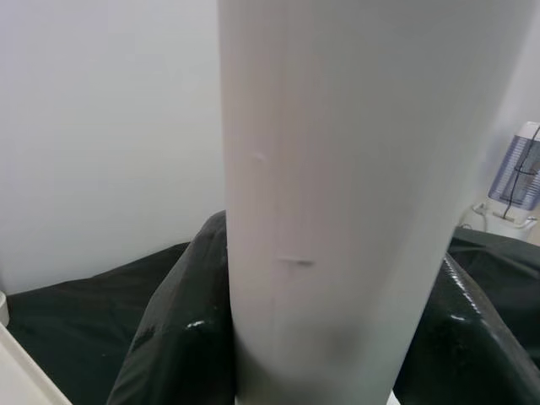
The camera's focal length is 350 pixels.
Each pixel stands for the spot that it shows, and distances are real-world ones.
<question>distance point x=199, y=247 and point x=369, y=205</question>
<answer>3.5 cm</answer>
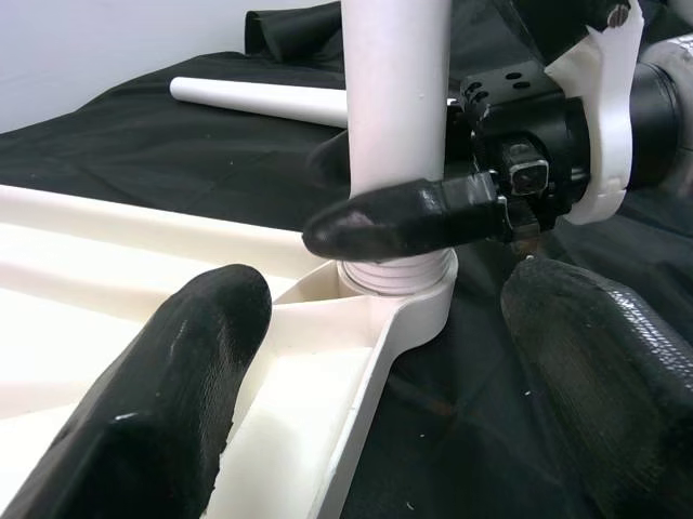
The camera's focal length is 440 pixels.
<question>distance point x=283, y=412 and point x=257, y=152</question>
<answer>24.1 cm</answer>
